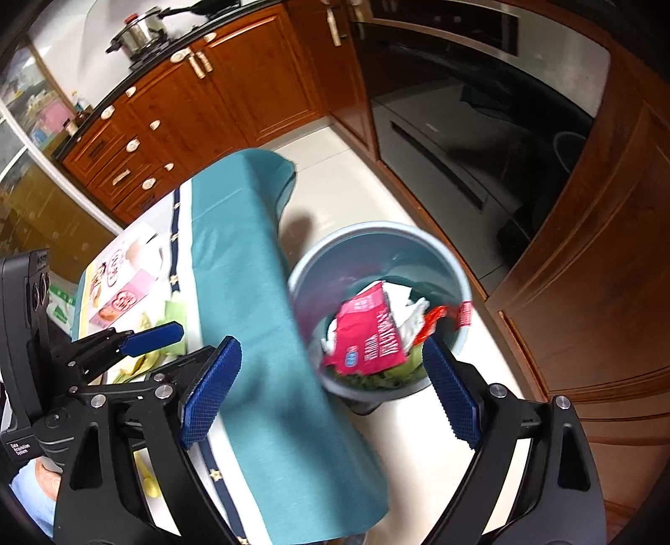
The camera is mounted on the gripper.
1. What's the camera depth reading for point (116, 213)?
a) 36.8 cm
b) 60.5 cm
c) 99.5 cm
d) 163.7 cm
c)
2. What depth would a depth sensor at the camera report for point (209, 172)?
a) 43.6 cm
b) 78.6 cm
a)
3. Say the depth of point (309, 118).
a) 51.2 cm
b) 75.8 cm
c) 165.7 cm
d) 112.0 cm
d)
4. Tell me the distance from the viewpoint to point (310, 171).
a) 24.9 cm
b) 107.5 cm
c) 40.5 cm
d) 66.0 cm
b)
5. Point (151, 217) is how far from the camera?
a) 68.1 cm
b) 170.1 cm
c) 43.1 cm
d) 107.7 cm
c)
